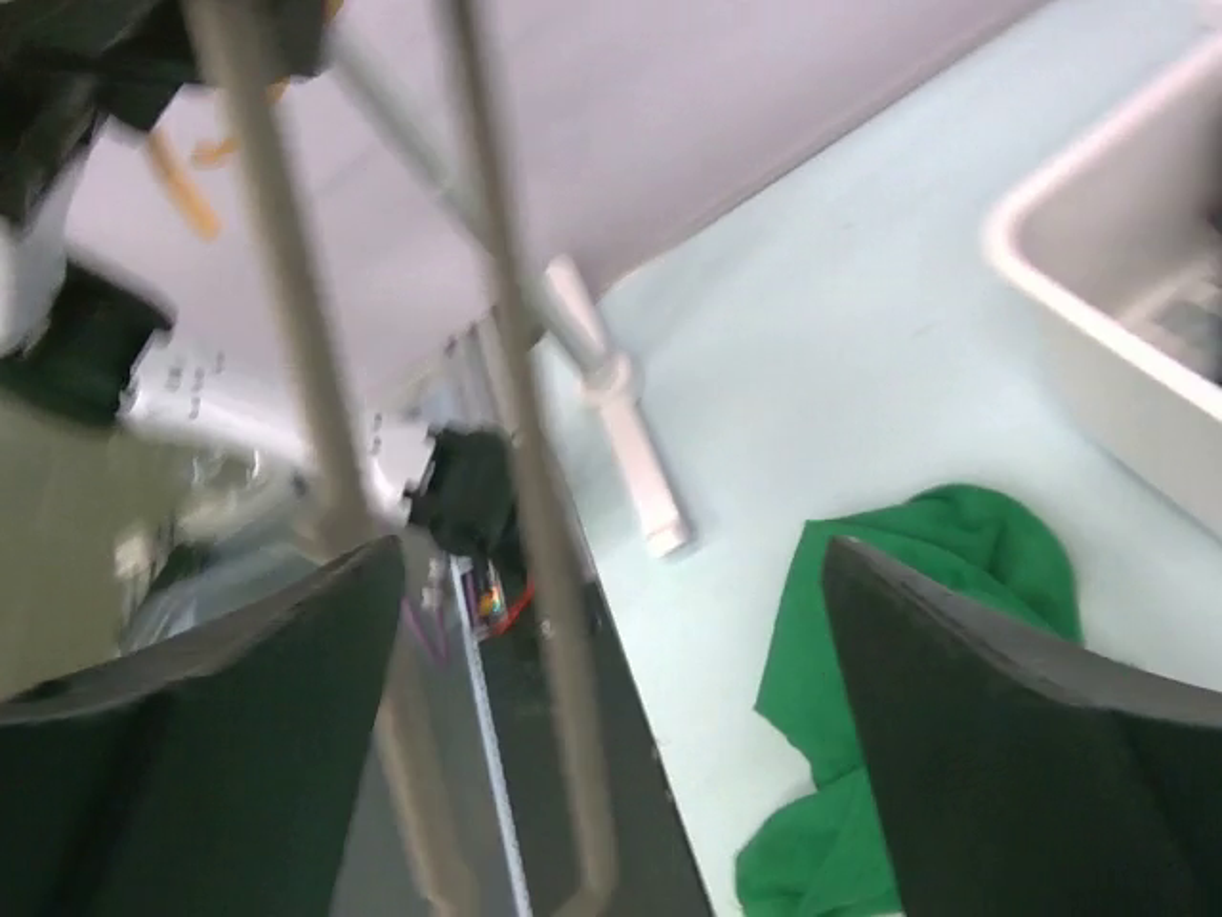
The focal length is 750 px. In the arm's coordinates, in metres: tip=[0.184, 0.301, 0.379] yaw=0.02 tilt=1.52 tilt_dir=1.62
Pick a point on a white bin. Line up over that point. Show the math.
White bin: pixel (1104, 237)
Spot straight below the gripper: (922, 830)
Offset right in the picture ≈ 0.183 m
Offset up in the picture ≈ 0.279 m
Picture right, in the arm's axes = (cos(yaw), sin(yaw)) = (cos(0.02), sin(0.02)) = (1.000, 0.020)
Picture up, in the arm's axes = (-sin(yaw), cos(yaw)) = (-0.020, 1.000)
Move = offset right × picture right + offset up × picture up = 0.183 × (1.000, 0.020) + 0.279 × (-0.020, 1.000) = (0.177, 0.283) m
Target = tip + move = (0.184, 0.301) + (0.177, 0.283) = (0.361, 0.584) m
Distance to move = √(0.177² + 0.283²) = 0.334 m
Lined up to begin with (within 0.02 m)? 0.334 ≥ 0.02, so no
